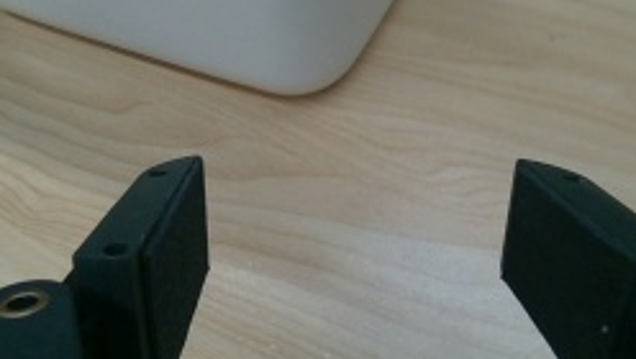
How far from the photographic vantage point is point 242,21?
232 mm

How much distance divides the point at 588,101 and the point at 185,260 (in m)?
0.228

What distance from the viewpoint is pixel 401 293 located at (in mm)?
214

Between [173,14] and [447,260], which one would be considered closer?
[447,260]

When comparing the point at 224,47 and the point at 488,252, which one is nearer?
the point at 488,252

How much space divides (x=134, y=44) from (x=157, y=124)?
4.6cm

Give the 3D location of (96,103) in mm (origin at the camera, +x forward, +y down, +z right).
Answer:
(283, -39, -113)

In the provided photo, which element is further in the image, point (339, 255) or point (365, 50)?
point (365, 50)

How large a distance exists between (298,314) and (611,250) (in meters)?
0.152

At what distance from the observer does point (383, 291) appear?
21.5cm

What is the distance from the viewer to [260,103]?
0.897 ft

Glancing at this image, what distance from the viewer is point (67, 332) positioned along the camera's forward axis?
0.063m

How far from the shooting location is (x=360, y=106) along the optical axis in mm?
267

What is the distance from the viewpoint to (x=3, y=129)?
280mm

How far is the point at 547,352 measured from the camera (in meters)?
0.197

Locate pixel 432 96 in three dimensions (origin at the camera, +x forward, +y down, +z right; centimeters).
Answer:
(26.7, -4.0, 5.4)

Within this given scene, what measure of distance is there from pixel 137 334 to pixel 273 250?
158 mm

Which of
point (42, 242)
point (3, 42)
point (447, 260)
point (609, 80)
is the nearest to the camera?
point (447, 260)

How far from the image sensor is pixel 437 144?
9.87 inches

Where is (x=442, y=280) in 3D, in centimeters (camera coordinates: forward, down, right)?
(21.6, 3.9, 4.8)

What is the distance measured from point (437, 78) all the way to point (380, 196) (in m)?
0.073

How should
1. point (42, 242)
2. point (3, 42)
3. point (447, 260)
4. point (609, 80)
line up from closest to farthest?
point (447, 260) → point (42, 242) → point (609, 80) → point (3, 42)

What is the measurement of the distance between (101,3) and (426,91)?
16.2 centimetres
